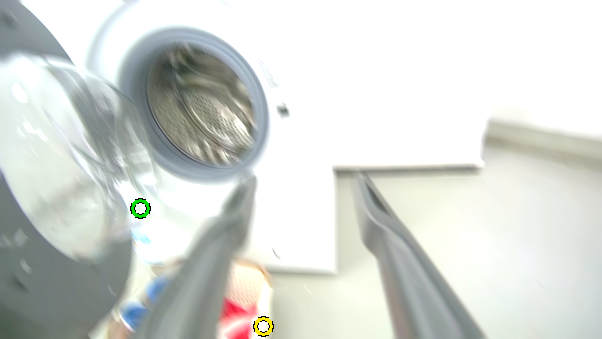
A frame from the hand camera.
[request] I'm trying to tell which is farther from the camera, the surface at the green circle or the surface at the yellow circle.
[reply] the surface at the yellow circle
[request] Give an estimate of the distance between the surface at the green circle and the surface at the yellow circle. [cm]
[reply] 32.2 centimeters
